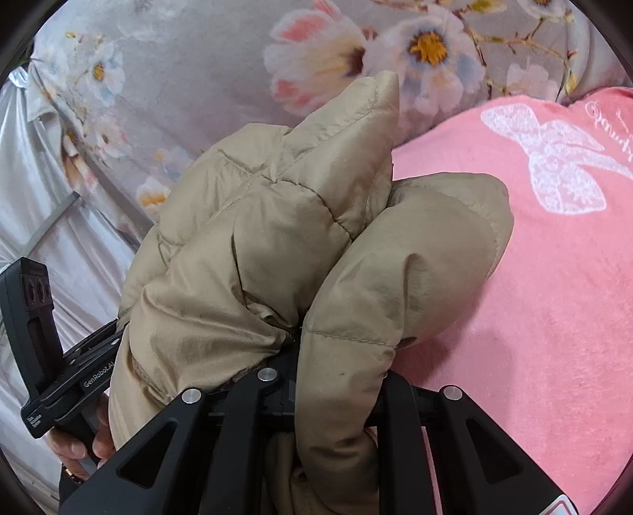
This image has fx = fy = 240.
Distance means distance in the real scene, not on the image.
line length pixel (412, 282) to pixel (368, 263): 1.7 centimeters
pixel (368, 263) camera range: 7.5 centimeters
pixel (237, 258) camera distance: 9.1 centimeters
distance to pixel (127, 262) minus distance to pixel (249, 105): 27.1 centimeters
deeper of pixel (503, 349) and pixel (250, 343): Pixel (503, 349)
